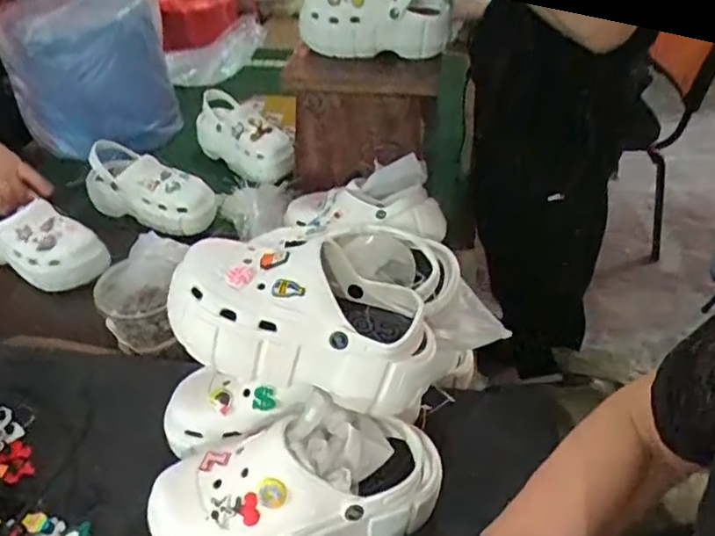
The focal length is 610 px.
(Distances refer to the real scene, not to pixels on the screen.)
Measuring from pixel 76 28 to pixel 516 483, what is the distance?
1.17 meters

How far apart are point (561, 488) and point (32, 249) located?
3.008 ft

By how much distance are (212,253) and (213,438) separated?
0.600ft

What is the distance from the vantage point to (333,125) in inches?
42.09

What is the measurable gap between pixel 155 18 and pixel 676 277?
1912mm

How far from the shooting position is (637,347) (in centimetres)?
200.6

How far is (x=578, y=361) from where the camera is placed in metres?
1.11

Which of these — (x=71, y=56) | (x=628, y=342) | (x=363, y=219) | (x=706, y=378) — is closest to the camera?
(x=706, y=378)

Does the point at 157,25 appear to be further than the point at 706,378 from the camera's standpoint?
Yes

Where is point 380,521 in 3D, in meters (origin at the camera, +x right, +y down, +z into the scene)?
(0.020, 0.219, 0.526)

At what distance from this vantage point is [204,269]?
21.69 inches

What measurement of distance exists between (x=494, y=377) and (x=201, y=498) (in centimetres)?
139.2

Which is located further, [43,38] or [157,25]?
[157,25]

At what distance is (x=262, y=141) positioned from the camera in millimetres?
1288

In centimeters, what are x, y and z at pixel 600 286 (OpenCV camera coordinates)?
(82.5, 6.4, 206.7)

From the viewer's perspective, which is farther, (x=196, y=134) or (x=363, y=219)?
(x=196, y=134)

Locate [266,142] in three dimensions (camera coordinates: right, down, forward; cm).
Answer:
(-19.1, -26.3, 128.0)

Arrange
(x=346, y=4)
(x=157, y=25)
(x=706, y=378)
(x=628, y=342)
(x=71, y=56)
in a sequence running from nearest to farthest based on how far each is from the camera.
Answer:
(x=706, y=378) → (x=346, y=4) → (x=71, y=56) → (x=157, y=25) → (x=628, y=342)

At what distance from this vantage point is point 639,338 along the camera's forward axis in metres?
2.04

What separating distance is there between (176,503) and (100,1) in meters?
1.08

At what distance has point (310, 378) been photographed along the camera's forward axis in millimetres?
540

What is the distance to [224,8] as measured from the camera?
6.434 feet

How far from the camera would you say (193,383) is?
23.79 inches
